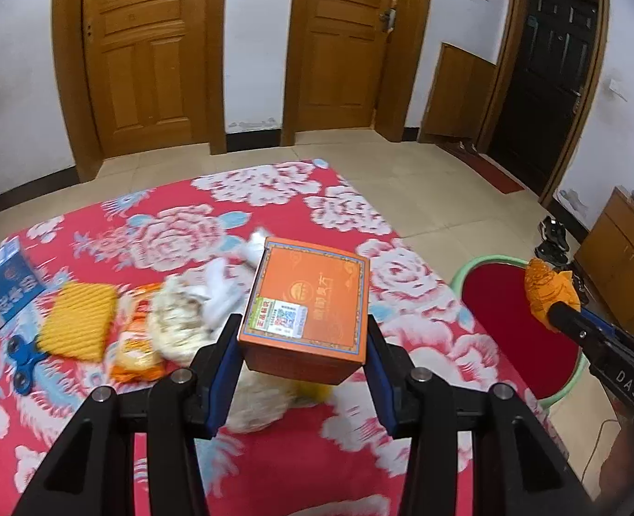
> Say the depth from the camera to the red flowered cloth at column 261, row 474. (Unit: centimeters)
15.1 centimeters
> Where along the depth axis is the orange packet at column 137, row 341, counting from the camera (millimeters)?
183 millimeters
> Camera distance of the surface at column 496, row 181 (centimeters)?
187.8 centimeters
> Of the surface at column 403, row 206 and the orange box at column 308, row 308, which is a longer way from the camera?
The surface at column 403, row 206
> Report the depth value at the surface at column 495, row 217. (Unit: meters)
1.480 meters
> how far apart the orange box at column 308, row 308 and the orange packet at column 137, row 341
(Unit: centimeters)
16.8 centimeters
